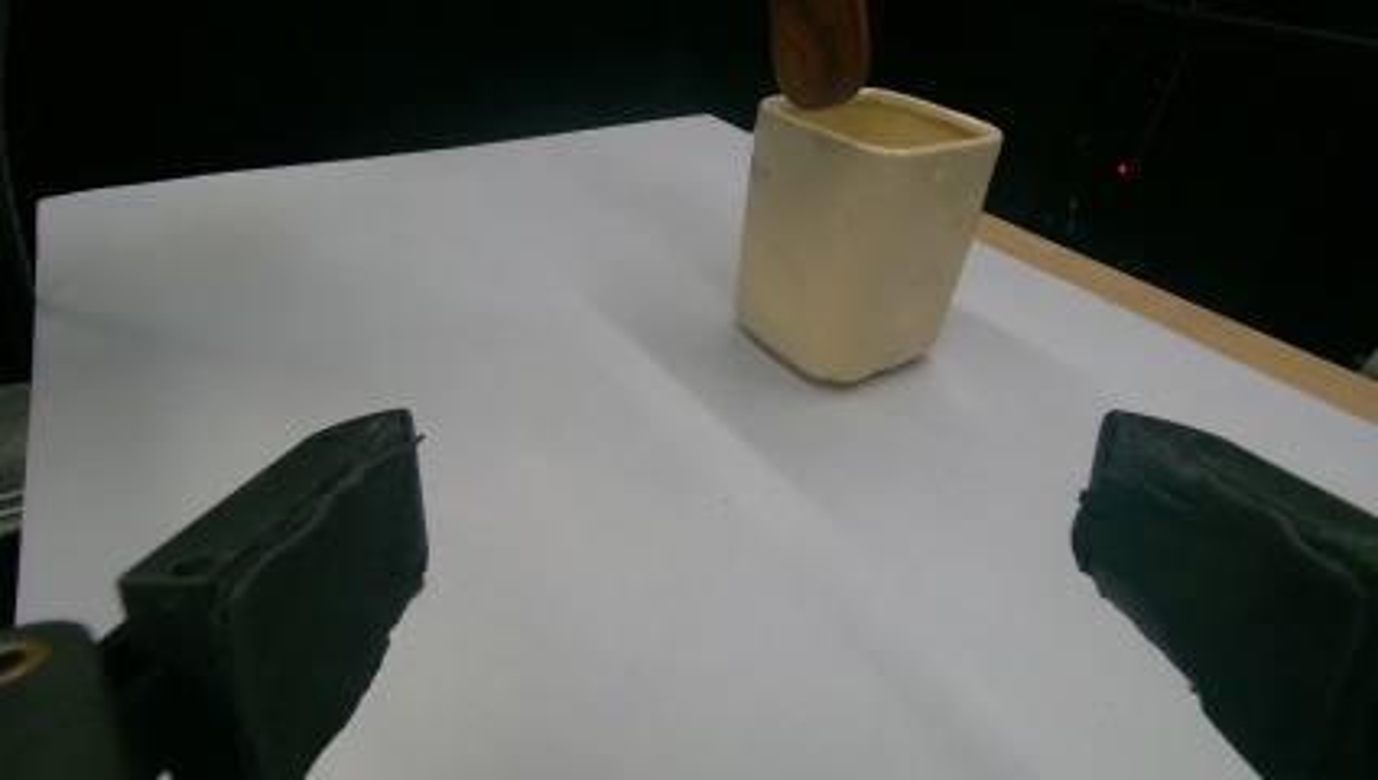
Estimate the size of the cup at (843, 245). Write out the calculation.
Real span ≈ 13.7 cm
Edge pixels: (806, 371), (890, 91)
Span in pixels = √((890 - 806)² + (371 - 91)²) = 292 px
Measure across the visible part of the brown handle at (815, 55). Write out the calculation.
Real span ≈ 3.5 cm
Edge pixels: (775, 55), (869, 55)
Span in pixels = 869 - 775 = 94 px
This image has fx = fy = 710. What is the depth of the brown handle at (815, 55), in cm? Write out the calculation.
Depth = focal length × real span / span in pixels = 710 × 3.5 / 94 = 26.4 cm
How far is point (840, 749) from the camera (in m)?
0.189
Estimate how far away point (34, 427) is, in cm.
26.5
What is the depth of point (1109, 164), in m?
1.710
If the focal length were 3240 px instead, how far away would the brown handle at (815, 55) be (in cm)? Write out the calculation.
Depth = focal length × real span / span in pixels = 3240 × 3.5 / 94 = 120.6 cm
